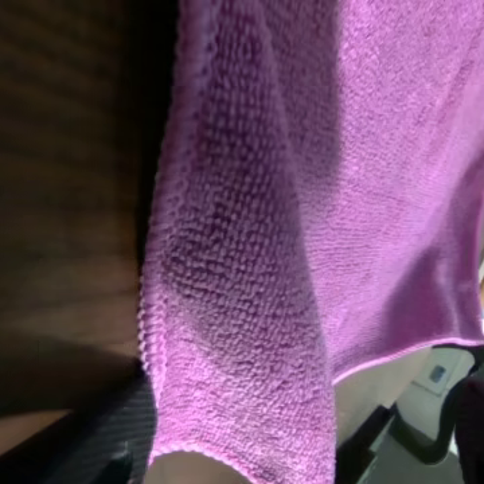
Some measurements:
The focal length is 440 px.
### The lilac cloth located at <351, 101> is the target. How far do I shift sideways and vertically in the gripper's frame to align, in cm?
The in-plane displacement from the gripper axis to the lilac cloth located at <351, 101> amounts to 1.5 centimetres right and 5.5 centimetres up.

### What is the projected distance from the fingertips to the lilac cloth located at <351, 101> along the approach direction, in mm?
49 millimetres.

